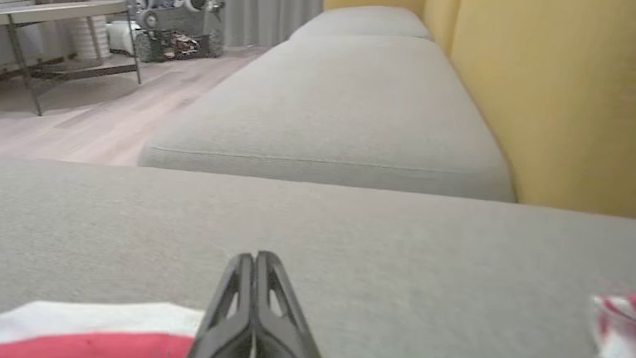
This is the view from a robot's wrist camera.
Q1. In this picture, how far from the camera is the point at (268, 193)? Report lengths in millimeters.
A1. approx. 385 millimeters

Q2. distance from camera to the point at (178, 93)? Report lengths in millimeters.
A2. approx. 2251 millimeters

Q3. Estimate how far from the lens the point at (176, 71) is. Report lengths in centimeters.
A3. approx. 280.3 centimeters

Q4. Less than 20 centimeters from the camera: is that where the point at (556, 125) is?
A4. no

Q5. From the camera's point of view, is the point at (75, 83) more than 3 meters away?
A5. no

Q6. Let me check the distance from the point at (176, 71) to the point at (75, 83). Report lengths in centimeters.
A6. approx. 66.3 centimeters

